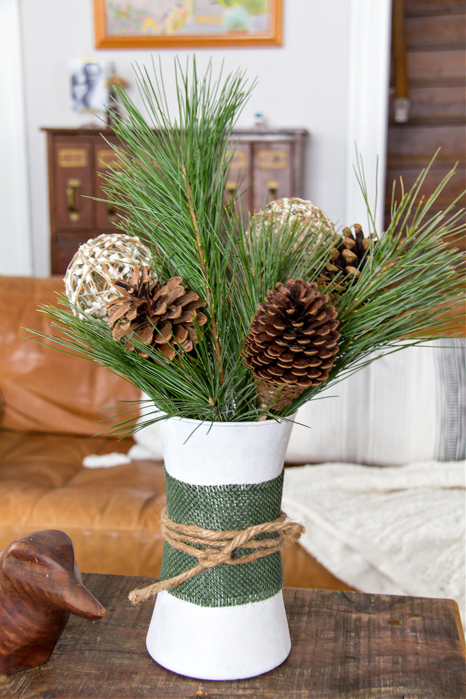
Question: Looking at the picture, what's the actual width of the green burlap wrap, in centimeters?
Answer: 10.0 cm

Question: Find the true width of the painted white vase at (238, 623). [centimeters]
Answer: 10.8 cm

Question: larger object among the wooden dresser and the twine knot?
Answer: The wooden dresser

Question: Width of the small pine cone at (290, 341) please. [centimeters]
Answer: 6.9 cm

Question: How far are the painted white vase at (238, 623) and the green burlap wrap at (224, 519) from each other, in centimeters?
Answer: 9.3 cm

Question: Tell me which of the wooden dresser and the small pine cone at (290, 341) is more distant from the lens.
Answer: The wooden dresser

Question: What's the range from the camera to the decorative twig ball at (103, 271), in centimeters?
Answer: 84.9 cm

